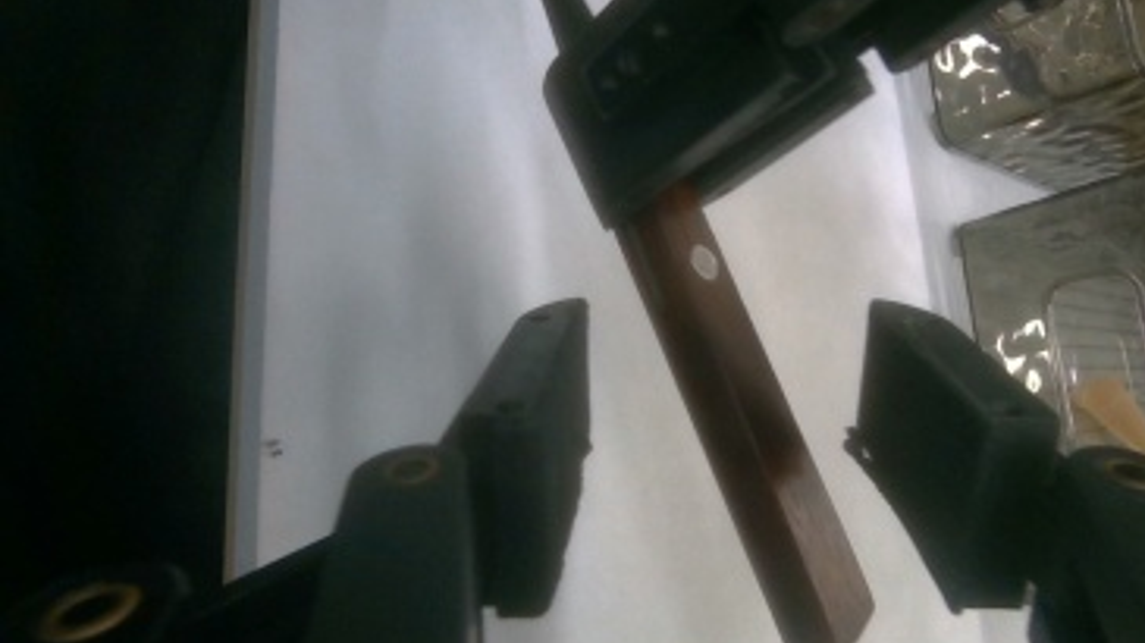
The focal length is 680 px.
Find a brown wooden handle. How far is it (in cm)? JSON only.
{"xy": [801, 556], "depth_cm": 9.6}
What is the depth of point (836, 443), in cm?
20.5
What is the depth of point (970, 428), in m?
0.070
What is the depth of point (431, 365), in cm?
13.2
